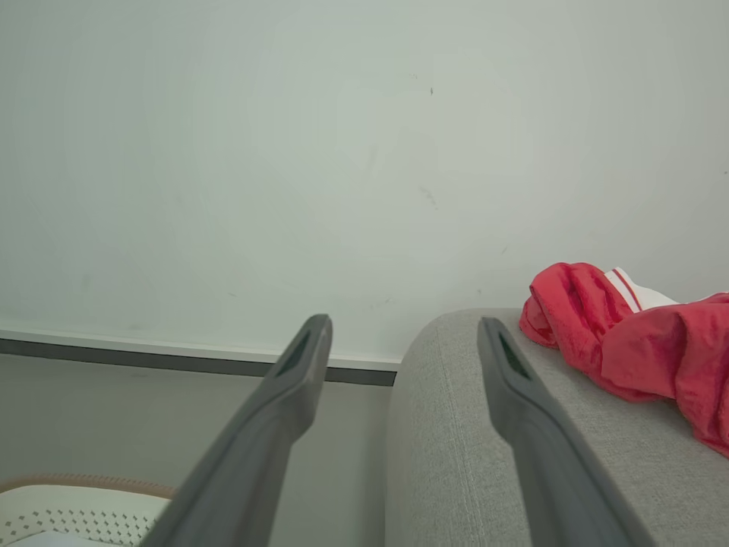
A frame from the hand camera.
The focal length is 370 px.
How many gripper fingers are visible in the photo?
Two gripper fingers.
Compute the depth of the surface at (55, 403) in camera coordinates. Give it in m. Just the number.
0.731
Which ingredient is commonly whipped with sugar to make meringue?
Egg whites.
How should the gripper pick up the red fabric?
It should pinch a raised fold of the fabric between its fingers and lift it gently.
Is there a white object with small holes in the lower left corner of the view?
Yes, there is.
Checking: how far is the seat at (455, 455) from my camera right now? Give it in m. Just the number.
0.286
